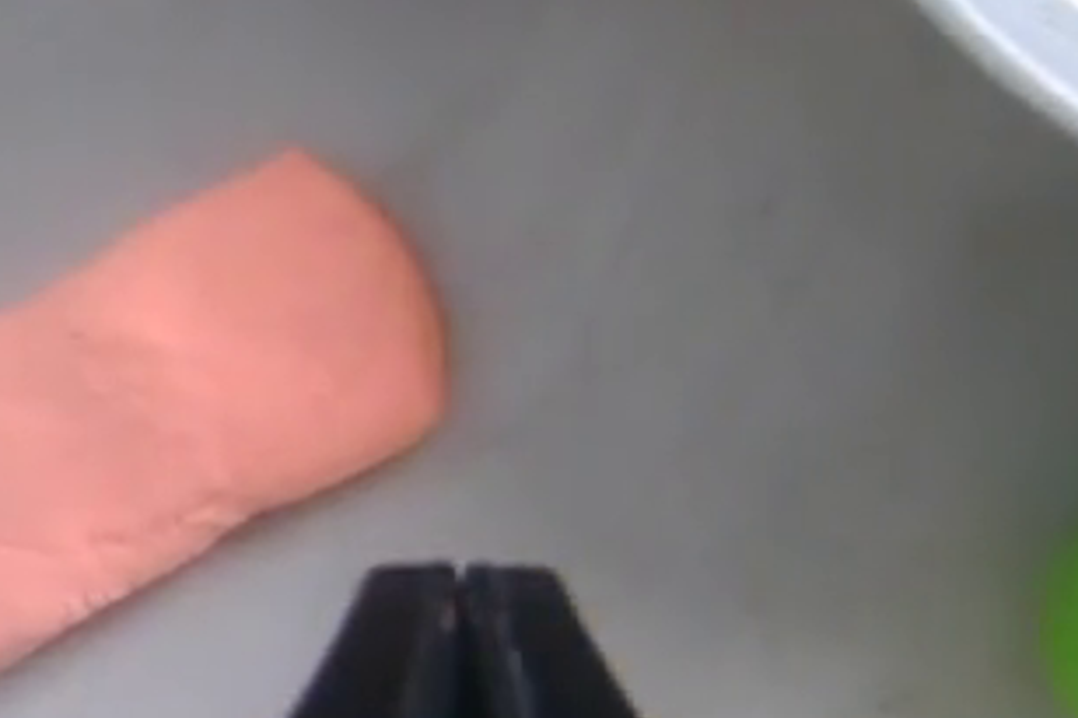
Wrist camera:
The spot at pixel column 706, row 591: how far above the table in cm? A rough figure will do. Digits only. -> 0
